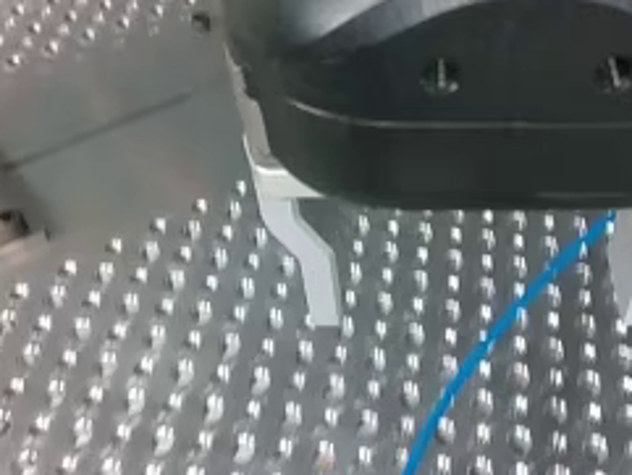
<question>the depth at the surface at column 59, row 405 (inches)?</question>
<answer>Approximately 11.7 inches.</answer>
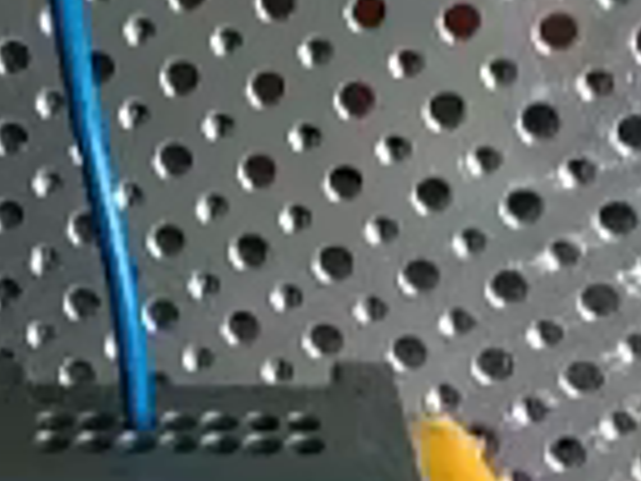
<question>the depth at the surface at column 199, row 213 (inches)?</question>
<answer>Approximately 12.7 inches.</answer>
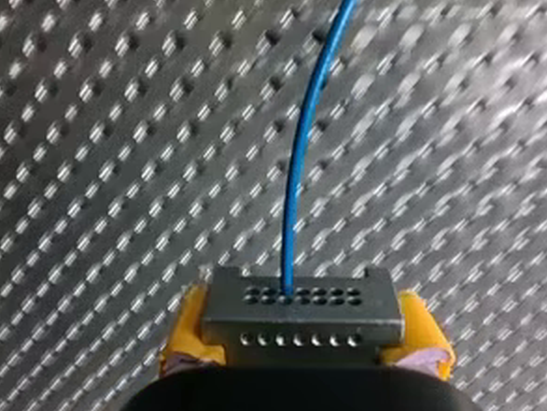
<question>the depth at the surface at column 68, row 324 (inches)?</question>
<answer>Approximately 12.6 inches.</answer>
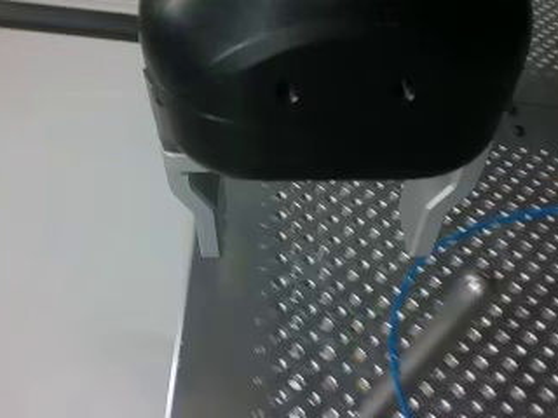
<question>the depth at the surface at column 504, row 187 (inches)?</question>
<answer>Approximately 17.8 inches.</answer>
